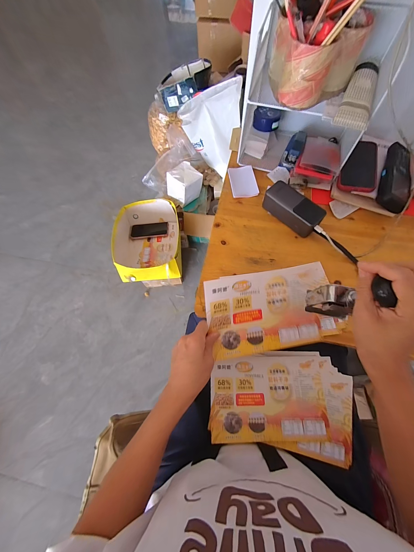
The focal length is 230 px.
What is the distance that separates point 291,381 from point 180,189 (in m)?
0.702

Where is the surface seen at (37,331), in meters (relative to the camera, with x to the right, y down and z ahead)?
(-0.720, 0.236, 0.960)

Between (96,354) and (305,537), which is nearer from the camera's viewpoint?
(305,537)

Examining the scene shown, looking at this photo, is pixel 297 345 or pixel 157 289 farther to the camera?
pixel 157 289

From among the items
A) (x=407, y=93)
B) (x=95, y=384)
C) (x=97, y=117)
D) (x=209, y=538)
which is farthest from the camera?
(x=97, y=117)

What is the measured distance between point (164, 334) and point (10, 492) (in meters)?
0.712

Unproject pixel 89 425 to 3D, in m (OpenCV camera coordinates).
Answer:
(-0.425, 0.538, 0.813)

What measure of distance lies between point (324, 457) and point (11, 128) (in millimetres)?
1929

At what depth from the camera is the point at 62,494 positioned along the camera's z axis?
29.79 inches

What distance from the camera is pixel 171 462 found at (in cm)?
39.4

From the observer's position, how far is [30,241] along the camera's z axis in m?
1.094

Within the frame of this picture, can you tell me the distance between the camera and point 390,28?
406 mm

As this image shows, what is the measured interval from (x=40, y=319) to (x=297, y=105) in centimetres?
118.5

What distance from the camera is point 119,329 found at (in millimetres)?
933

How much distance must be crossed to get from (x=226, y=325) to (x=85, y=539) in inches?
11.75

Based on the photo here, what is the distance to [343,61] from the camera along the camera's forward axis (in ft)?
1.271

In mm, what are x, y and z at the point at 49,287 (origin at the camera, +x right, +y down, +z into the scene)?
(-729, 52, 1047)

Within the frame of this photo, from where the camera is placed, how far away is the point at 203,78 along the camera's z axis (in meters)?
1.036

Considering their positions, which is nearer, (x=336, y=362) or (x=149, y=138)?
(x=336, y=362)

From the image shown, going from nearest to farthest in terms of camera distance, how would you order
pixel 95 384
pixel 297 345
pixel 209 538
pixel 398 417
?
pixel 209 538 → pixel 398 417 → pixel 297 345 → pixel 95 384

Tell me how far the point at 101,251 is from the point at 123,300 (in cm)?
25.3

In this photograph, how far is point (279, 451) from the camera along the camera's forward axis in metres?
0.391

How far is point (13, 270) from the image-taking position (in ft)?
3.465
